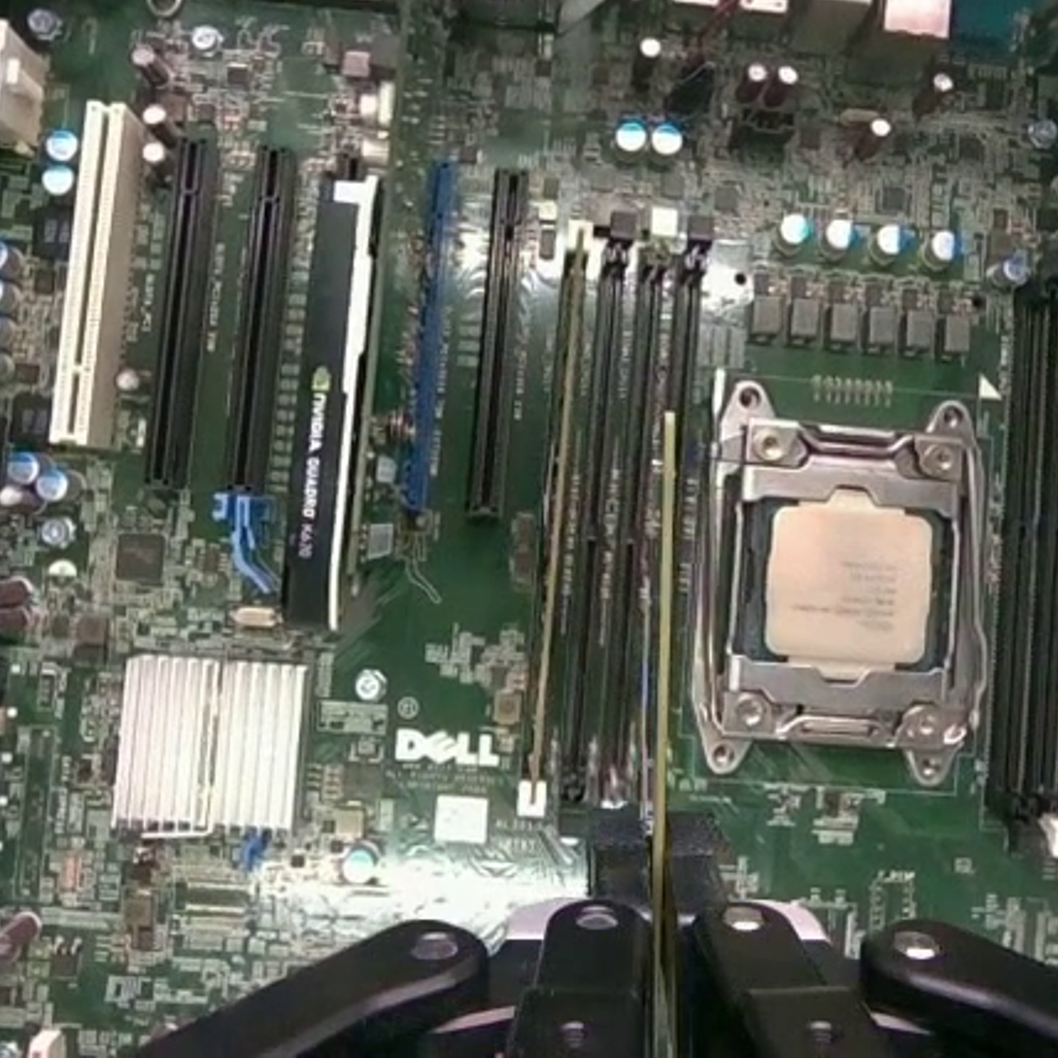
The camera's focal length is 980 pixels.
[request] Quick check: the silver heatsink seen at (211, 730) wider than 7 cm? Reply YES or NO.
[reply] NO
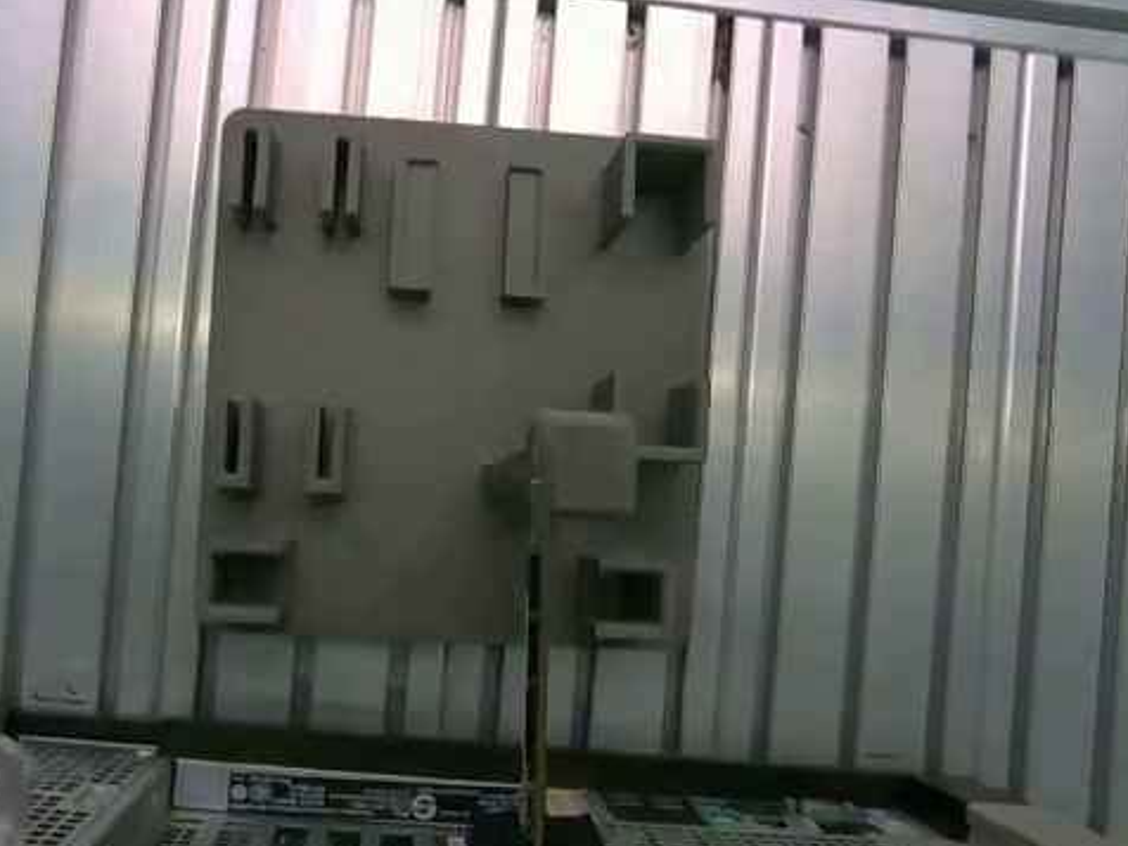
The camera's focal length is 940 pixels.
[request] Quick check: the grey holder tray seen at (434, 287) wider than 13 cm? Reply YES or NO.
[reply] YES
